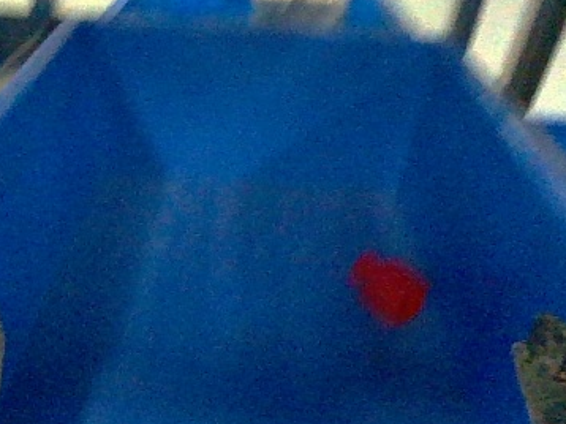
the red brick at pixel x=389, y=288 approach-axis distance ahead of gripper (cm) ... 31
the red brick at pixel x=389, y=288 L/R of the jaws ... right
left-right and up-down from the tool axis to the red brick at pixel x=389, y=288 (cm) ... 13 right and 25 down
